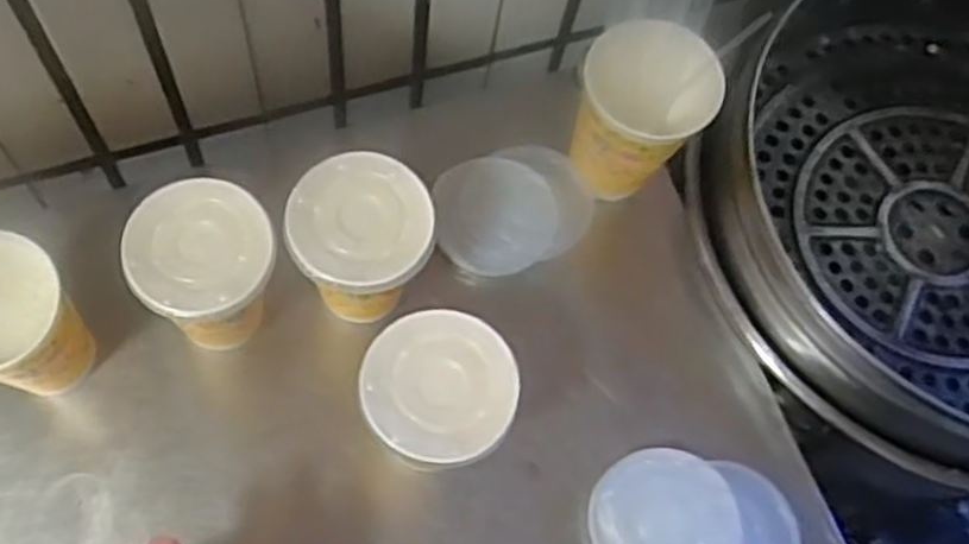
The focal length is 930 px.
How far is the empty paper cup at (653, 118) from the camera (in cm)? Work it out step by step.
Opposite edges: (625, 20), (624, 199)
True span: about 10.8 cm
Span in pixels = sqrt((625 - 624)^2 + (199 - 20)^2) = 179 px
Depth = focal length * true span / span in pixels = 930 * 10.8 / 179 = 56.1 cm
